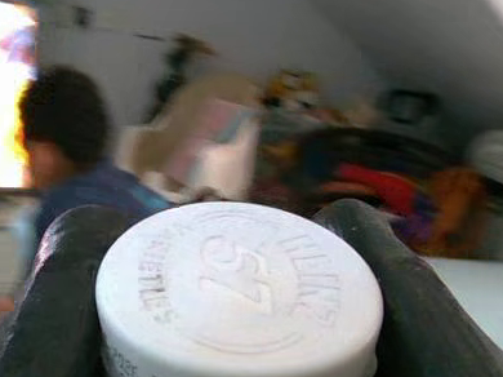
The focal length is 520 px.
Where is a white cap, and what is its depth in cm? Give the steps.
Position in the image: (240, 314)
Edge pixels: (105, 343), (374, 343)
Size in pixels = 374 − 105 = 269 px
Actual size ≈ 3.1 cm
Depth = focal length × actual size / size in pixels = 520 × 3.1 / 269 = 6.0 cm
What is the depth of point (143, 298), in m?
0.06
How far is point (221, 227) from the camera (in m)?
0.07
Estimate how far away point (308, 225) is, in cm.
7.5
